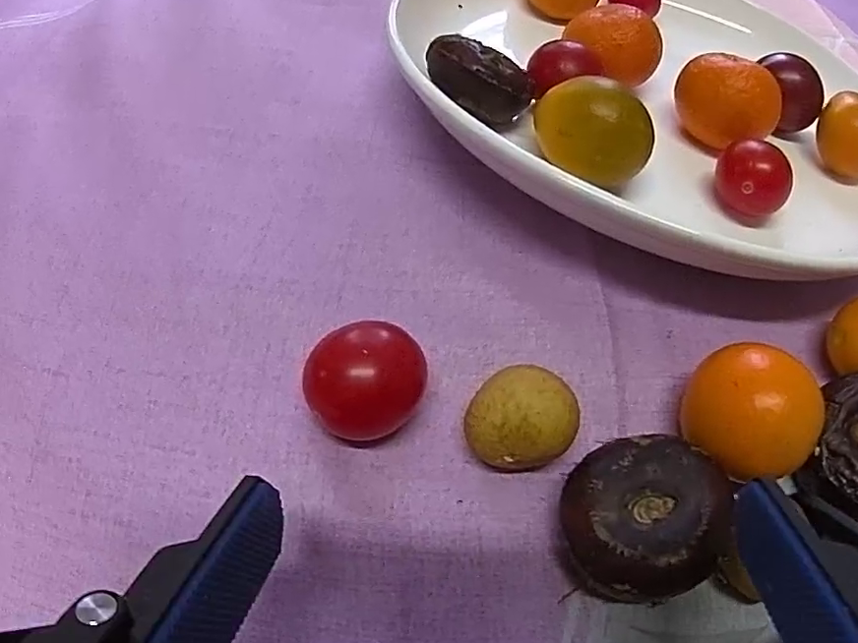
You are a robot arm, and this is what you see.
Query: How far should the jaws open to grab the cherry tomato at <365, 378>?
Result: 0.030 metres
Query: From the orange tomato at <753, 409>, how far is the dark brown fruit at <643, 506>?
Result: 0.037 metres
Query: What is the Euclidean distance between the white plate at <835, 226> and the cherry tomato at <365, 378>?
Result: 0.202 metres
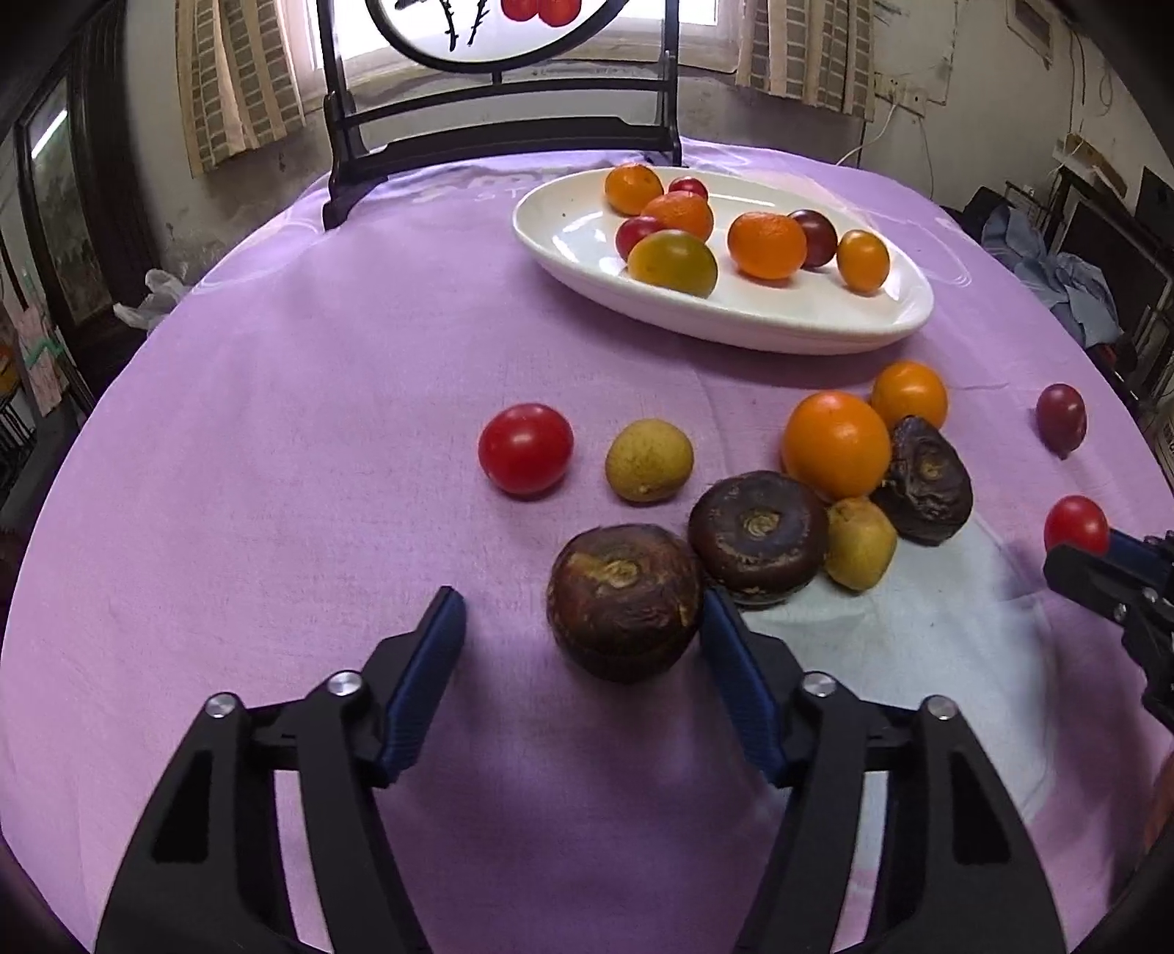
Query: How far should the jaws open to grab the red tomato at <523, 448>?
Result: 0.029 metres
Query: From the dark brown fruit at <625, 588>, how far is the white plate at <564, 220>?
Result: 0.257 metres
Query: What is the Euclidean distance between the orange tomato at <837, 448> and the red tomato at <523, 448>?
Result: 0.098 metres
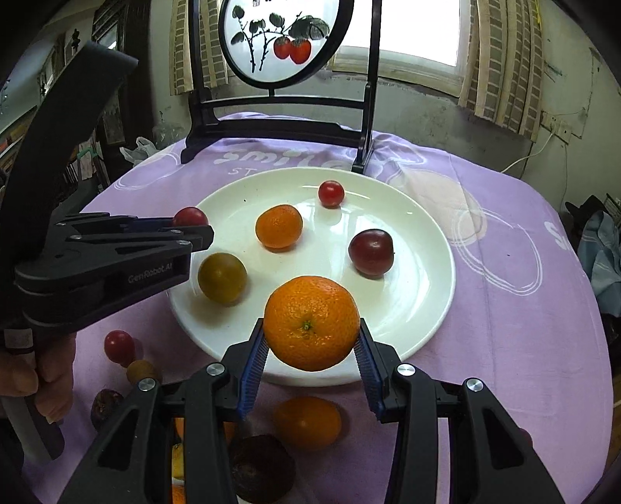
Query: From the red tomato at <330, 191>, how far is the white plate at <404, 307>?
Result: 0.151 metres
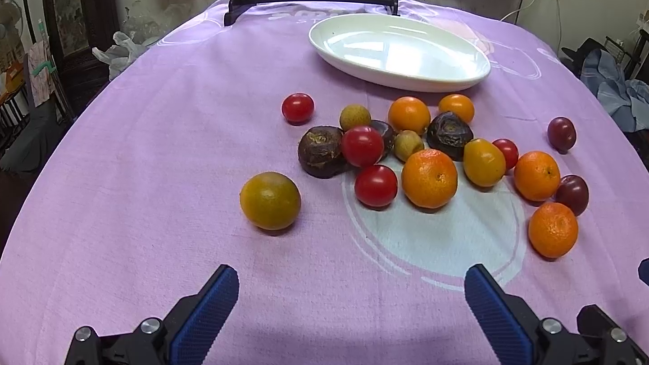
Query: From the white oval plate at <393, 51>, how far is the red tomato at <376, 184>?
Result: 0.275 metres
